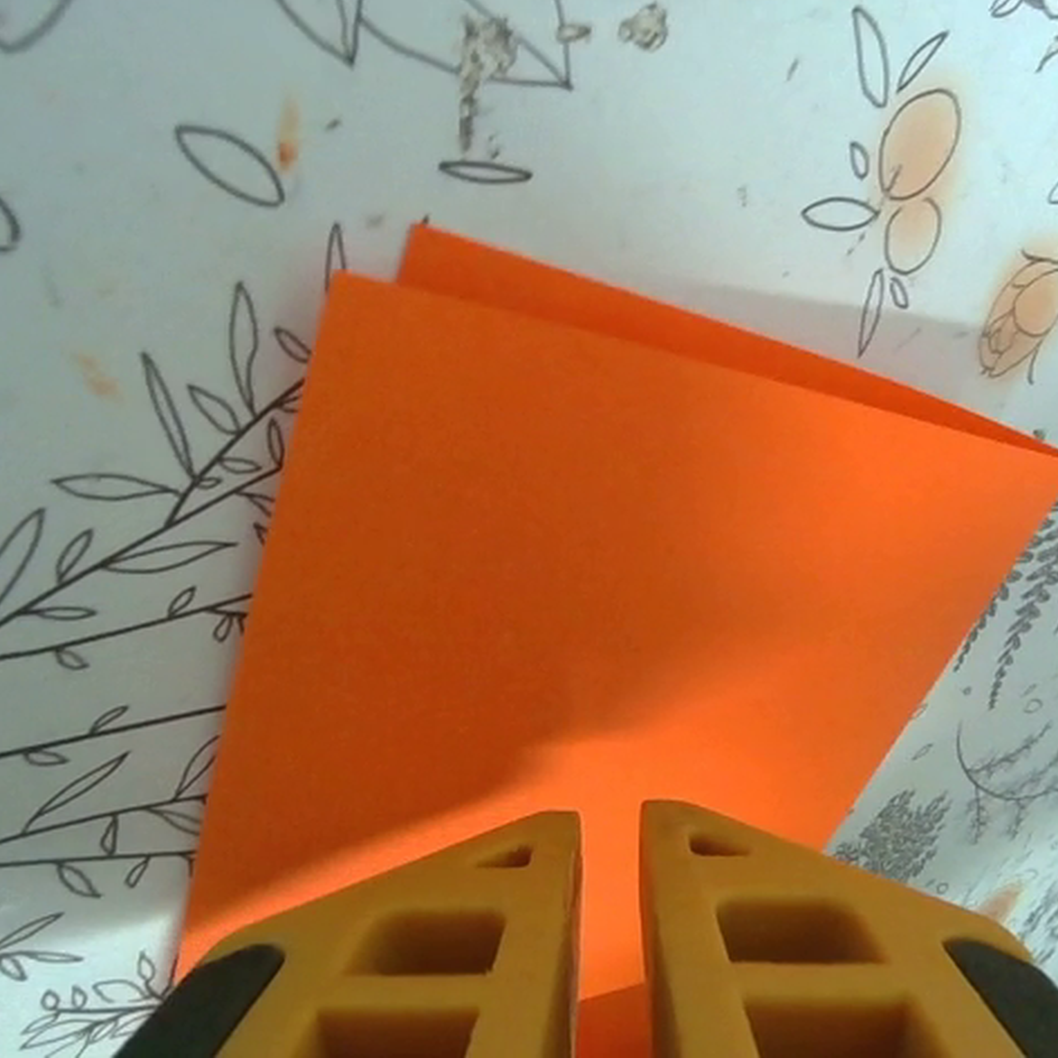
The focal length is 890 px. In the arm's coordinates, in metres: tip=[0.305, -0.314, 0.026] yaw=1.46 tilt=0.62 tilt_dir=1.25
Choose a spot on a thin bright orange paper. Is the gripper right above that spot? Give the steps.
Thin bright orange paper: at (610, 552)
Going straight down, the gripper lands at: (551, 778)
Offset right in the picture ≈ 0.008 m
Offset up in the picture ≈ 0.029 m
Picture right, in the arm's axes = (cos(yaw), sin(yaw)) = (cos(1.46), sin(1.46)) = (0.111, 0.994)
Picture up, in the arm's axes = (-sin(yaw), cos(yaw)) = (-0.994, 0.111)
Move = offset right × picture right + offset up × picture up = 0.008 × (0.111, 0.994) + 0.029 × (-0.994, 0.111) = (-0.028, 0.011) m
Goal = tip + move = (0.305, -0.314) + (-0.028, 0.011) = (0.277, -0.303) m
Length of the move = √((-0.028)² + 0.011²) = 0.030 m
Lined up (within 0.02 m)? 0.030 ≥ 0.02, so no
